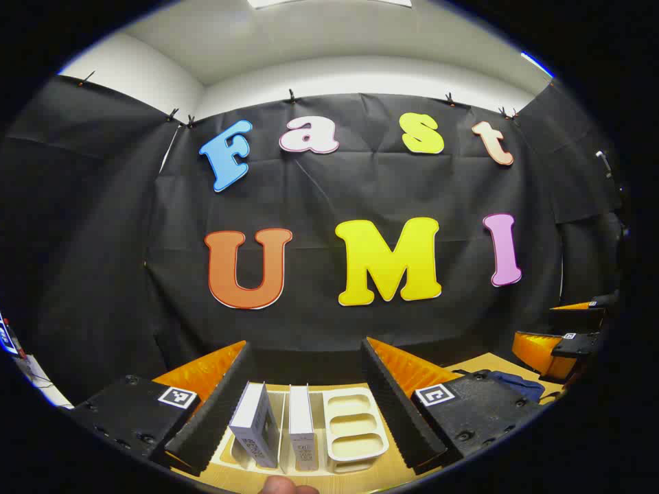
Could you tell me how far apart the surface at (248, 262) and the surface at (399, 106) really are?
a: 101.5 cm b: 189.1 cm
a
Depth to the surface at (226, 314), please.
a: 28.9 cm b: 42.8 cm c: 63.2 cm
c
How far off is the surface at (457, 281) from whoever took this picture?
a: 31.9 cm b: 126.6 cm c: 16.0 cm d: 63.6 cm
d
